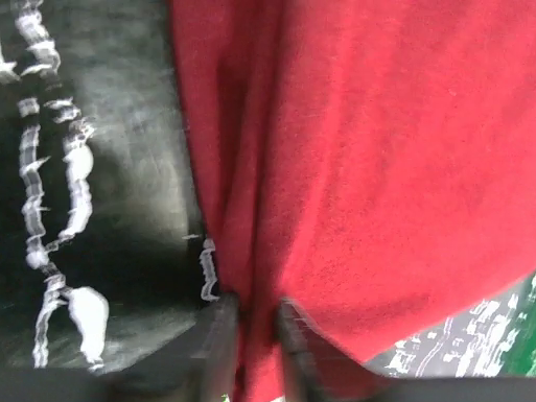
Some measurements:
Operator: How far does the hand have to reach forward to get level with the maroon t-shirt at x=393, y=157?
(A) 184 mm (B) 23 mm (C) 46 mm (D) 92 mm
Robot: (C) 46 mm
Operator: Lateral offset direction of the maroon t-shirt at x=393, y=157 relative to the TCP: left or right?
(A) left (B) right
Robot: (B) right
